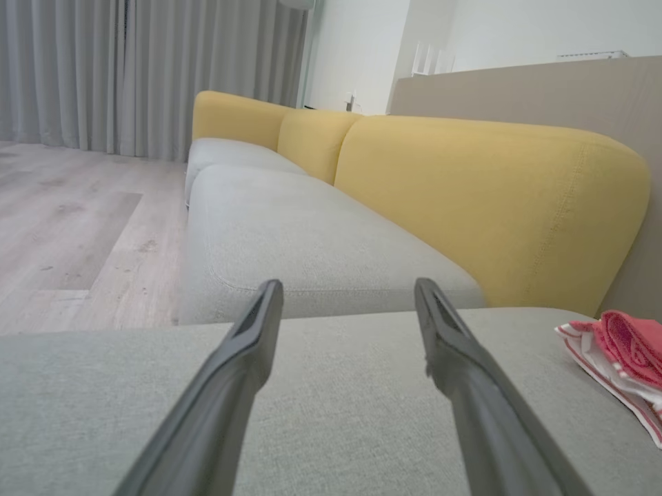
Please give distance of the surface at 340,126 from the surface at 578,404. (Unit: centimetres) About 154.2cm apart.
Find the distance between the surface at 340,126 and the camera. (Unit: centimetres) Depth: 163.1cm.
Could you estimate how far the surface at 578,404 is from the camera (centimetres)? Approximately 27.9cm.
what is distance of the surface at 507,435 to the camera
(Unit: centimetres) I'd say 5.5cm.
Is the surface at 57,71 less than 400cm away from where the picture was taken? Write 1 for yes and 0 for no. 1
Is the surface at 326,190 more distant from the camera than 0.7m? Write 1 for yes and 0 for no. 1
